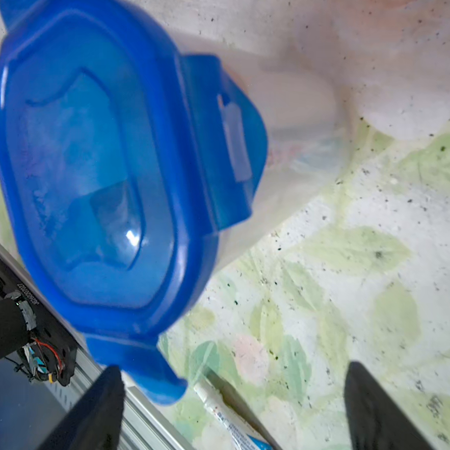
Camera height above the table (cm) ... 19.7
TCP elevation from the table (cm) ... 12.9
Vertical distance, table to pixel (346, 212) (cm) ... 0.0
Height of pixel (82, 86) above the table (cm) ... 14.7
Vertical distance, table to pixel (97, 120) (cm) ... 14.6
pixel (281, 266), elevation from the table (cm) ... 0.0
